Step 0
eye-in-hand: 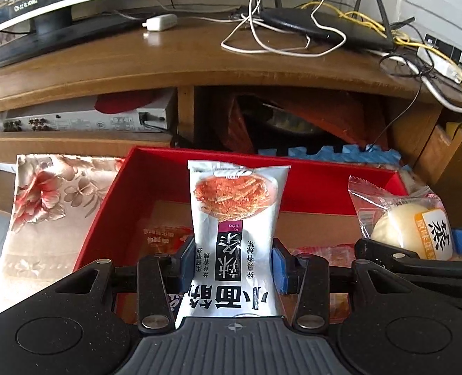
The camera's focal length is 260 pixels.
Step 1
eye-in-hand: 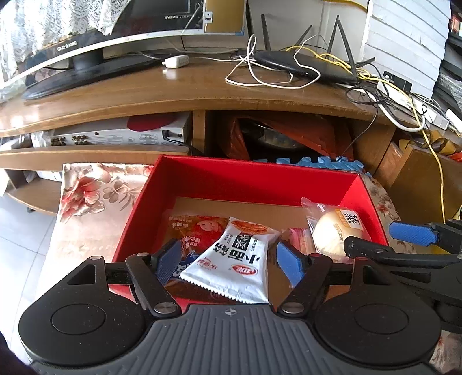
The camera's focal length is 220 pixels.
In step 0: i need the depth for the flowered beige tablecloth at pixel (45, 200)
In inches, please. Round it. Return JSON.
{"estimate_in": 11}
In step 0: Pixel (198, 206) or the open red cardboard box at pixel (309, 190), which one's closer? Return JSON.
{"estimate": "pixel (198, 206)"}
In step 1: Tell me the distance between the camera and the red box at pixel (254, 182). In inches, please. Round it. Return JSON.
{"estimate_in": 12}
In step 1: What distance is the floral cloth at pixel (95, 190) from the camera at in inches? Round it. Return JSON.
{"estimate_in": 12}
